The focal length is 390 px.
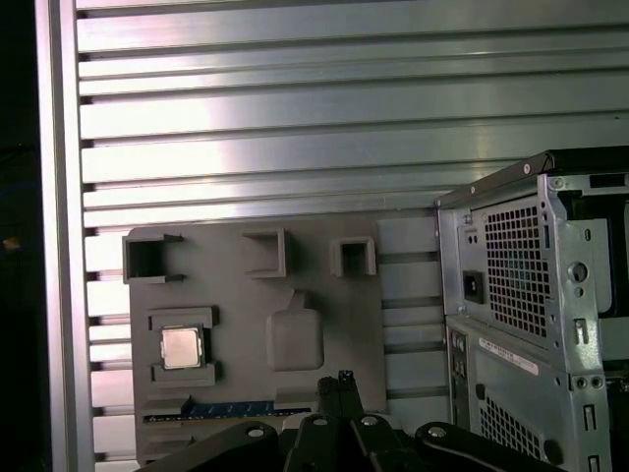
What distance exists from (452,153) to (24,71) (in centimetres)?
141.3

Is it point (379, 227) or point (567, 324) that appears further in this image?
point (379, 227)

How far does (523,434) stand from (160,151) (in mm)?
345

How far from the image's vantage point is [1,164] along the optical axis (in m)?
1.199

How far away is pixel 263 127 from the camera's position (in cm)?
35.0

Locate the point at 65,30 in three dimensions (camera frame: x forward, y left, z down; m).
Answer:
(0.352, 0.229, -0.192)

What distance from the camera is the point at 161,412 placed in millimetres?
311

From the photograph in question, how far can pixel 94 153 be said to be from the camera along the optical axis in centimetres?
34.9

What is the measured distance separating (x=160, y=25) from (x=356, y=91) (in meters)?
0.190

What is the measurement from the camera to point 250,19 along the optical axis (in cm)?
35.3

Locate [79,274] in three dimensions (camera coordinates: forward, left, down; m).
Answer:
(0.345, 0.211, 0.031)

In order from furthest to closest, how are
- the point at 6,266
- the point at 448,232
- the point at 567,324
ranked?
the point at 6,266 > the point at 448,232 > the point at 567,324

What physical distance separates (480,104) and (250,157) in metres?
0.214

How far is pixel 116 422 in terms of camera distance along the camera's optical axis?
0.340m

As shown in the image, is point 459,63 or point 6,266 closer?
point 459,63

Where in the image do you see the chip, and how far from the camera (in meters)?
[182, 346], 0.324 meters

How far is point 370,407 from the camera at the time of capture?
0.337 metres

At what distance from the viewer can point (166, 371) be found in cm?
32.6
